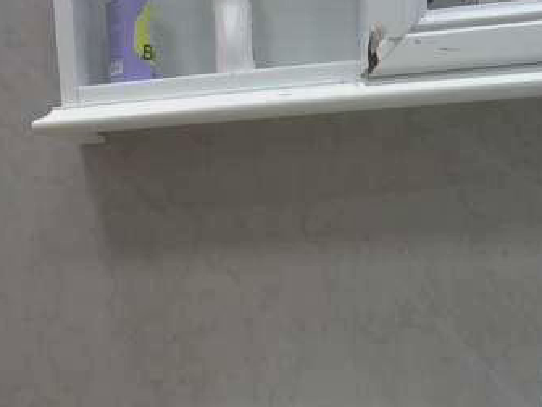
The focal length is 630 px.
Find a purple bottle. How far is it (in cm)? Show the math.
Location: (134, 57)
Edge pixels: (108, 17), (150, 14)
Span in pixels = sqrt((150 - 108)^2 + (17 - 14)^2) = 42 px
Actual span: about 4.0 cm
Depth = focal length * actual span / span in pixels = 630 * 4.0 / 42 = 60.0 cm
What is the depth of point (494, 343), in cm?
63.8
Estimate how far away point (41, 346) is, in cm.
73.4
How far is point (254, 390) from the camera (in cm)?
69.0
